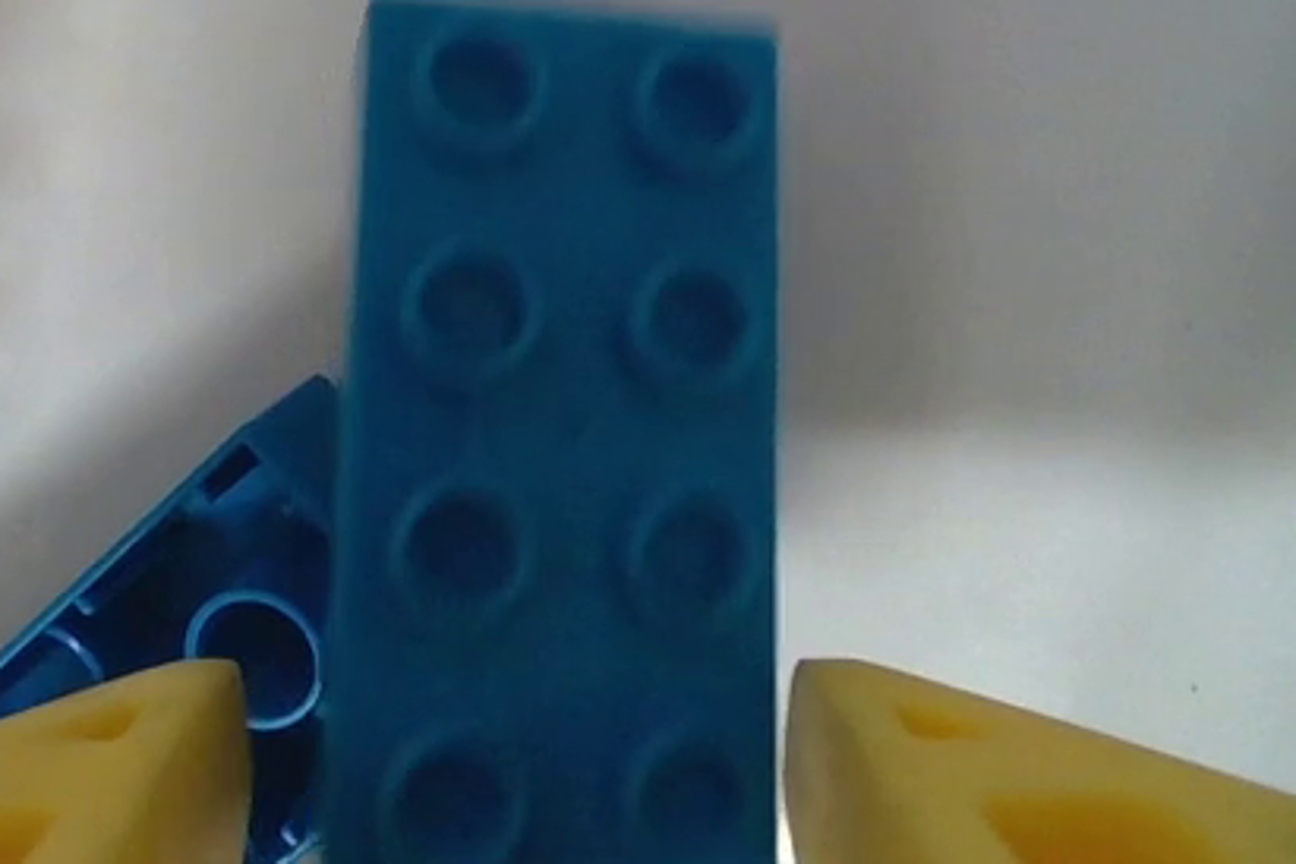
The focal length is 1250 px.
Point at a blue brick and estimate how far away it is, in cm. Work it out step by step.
Location: (468, 761)
Edges: (340, 444), (772, 446)
Apparent size = sqrt((772 - 340)^2 + (446 - 444)^2) = 432 px
Actual size ≈ 3.2 cm
Distance from the camera = focal length * actual size / apparent size = 1250 * 3.2 / 432 = 9.3 cm
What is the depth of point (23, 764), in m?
0.073
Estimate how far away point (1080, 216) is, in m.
0.111
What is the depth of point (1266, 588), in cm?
11.4
